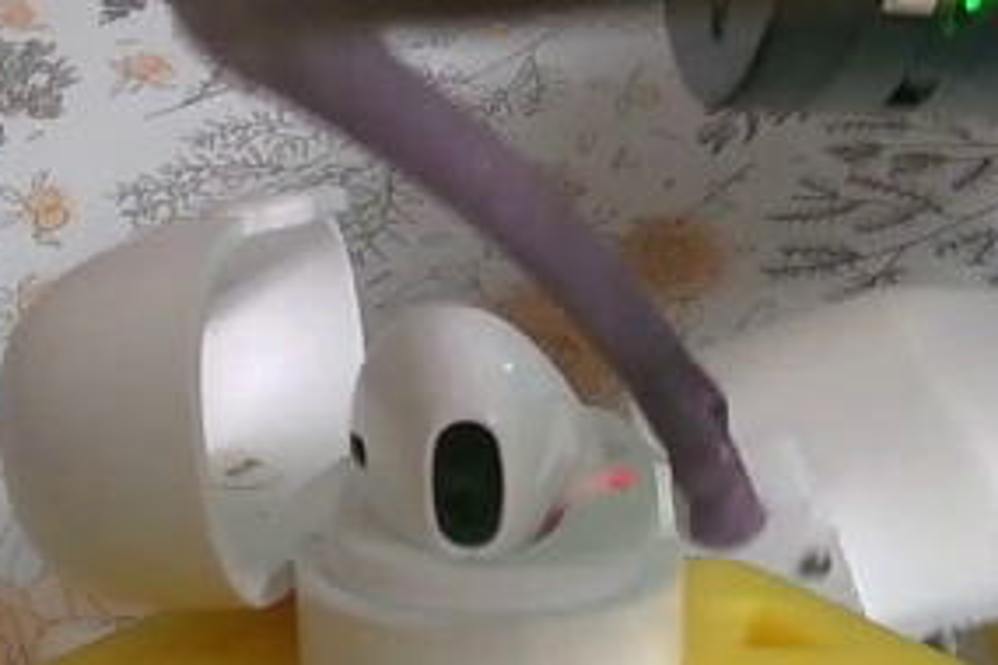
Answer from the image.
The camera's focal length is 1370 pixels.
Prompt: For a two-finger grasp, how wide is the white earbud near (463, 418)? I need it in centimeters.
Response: about 1.2 cm

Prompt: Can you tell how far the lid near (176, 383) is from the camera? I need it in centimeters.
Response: about 6.6 cm

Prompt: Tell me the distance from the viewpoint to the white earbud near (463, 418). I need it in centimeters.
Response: about 6.8 cm

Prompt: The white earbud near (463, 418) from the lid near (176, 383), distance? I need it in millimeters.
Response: about 14 mm

